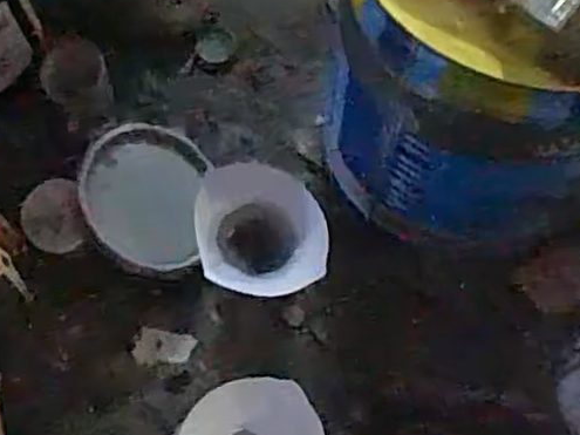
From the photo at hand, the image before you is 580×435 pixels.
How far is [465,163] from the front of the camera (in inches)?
31.22

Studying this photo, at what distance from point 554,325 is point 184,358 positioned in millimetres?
332

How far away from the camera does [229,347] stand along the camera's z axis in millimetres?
755

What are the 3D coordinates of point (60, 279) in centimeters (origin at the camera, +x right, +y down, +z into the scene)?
(-21.8, 5.8, 74.8)

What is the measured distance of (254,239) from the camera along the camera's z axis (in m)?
0.701

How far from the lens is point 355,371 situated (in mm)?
769

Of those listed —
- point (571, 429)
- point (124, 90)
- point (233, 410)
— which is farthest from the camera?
point (124, 90)

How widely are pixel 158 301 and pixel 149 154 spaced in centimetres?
14.1

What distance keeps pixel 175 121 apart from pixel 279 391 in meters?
0.303

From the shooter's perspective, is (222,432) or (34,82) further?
(34,82)

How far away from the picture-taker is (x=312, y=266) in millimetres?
681

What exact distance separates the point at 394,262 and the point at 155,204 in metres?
0.237

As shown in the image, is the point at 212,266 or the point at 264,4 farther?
the point at 264,4

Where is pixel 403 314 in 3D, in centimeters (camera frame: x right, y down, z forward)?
(10.5, 9.1, 78.3)

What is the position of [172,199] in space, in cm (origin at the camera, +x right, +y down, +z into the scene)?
(-11.3, -1.7, 76.1)

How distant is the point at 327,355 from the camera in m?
0.770

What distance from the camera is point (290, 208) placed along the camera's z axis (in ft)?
2.321

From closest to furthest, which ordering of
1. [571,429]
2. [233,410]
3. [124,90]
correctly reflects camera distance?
[233,410]
[571,429]
[124,90]

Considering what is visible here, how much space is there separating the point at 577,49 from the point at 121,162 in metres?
0.419

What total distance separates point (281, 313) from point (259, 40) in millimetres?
288

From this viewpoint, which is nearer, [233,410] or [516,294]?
[233,410]

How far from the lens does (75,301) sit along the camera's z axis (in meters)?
0.745

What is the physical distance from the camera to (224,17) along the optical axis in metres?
0.840
